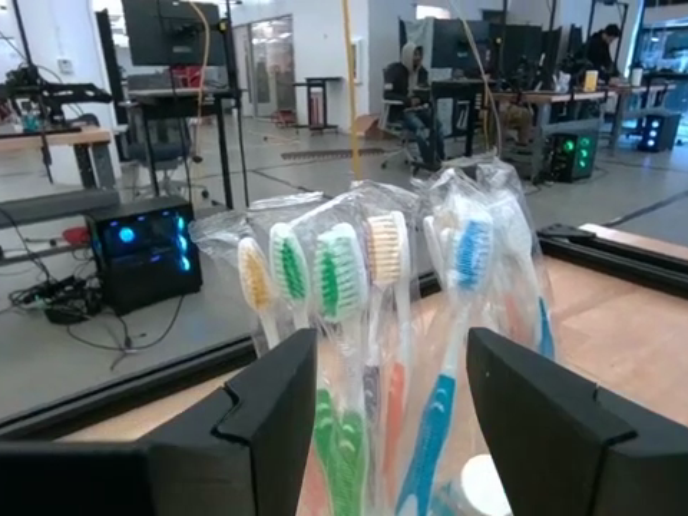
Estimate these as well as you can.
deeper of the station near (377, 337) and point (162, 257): point (162, 257)
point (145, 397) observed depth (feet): 1.2
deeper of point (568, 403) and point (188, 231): point (188, 231)
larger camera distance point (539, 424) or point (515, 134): point (515, 134)
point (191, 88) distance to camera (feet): 9.4
